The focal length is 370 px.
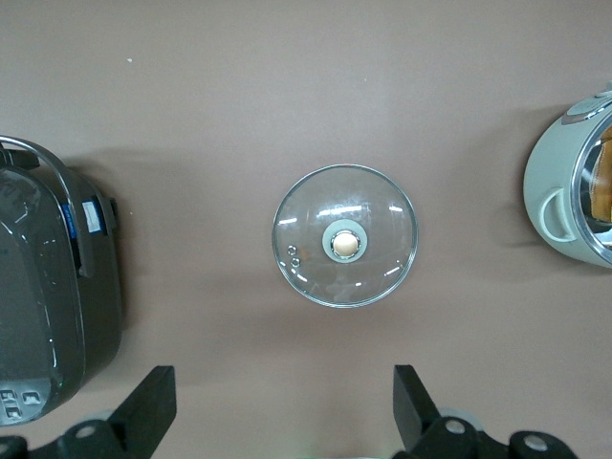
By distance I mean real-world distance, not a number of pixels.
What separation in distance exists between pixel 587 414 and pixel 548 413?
0.213ft

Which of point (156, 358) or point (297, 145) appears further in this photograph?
point (156, 358)

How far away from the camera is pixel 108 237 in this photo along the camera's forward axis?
546 millimetres

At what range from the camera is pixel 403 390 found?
0.14m

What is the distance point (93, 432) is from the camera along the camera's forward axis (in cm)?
10.3

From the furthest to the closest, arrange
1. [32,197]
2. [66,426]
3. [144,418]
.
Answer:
[66,426], [32,197], [144,418]

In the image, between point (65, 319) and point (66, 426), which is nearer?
point (65, 319)

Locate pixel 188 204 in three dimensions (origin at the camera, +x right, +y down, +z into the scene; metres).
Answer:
(-0.199, -0.049, 0.612)

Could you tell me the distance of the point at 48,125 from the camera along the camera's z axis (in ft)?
1.97

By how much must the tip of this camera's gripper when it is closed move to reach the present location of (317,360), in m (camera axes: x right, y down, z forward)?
(0.026, 0.156, 0.475)

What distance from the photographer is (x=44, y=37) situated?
58.6 cm

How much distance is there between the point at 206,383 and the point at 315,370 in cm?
19.5

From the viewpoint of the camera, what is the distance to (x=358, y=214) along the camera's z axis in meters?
0.60

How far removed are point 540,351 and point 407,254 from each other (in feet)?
0.93

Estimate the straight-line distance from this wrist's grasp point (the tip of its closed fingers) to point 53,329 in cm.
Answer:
40.9

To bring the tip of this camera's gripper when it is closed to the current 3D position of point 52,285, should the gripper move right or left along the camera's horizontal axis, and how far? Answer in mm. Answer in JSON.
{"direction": "left", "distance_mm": 296}

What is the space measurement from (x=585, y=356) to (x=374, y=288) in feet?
1.24

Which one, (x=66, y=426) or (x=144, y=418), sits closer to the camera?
(x=144, y=418)

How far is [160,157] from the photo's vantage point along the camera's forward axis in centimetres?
60.3

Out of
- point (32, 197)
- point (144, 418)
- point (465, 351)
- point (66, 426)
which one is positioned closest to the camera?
point (144, 418)

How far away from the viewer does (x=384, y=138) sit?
587 millimetres

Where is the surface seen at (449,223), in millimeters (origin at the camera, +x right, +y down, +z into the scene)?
(229, -17, 601)

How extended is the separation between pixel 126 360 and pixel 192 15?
58.7 cm

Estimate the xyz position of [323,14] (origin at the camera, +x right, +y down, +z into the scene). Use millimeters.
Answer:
(22, -336, 565)

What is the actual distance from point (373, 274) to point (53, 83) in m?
0.61

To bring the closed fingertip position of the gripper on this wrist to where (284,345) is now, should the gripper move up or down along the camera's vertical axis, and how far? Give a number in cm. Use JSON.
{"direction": "down", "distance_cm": 13.1}

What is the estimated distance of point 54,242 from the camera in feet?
1.45
